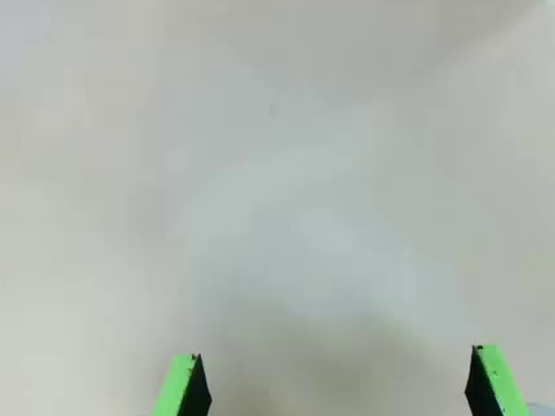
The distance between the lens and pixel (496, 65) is 276 mm.
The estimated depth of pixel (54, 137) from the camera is 254 mm.
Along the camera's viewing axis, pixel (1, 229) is 244 mm out.
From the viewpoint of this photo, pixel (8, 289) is 238 mm away.
